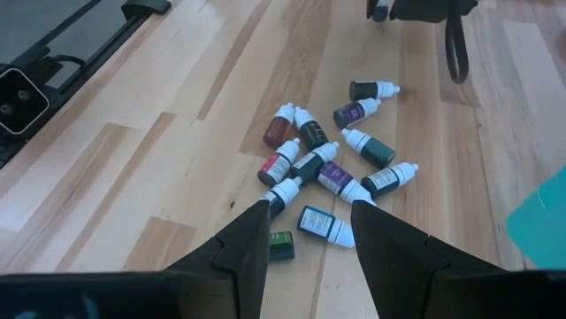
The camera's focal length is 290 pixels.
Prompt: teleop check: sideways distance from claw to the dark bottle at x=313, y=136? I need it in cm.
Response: right: 1.4cm

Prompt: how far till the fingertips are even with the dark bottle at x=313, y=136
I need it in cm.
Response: about 13.8cm

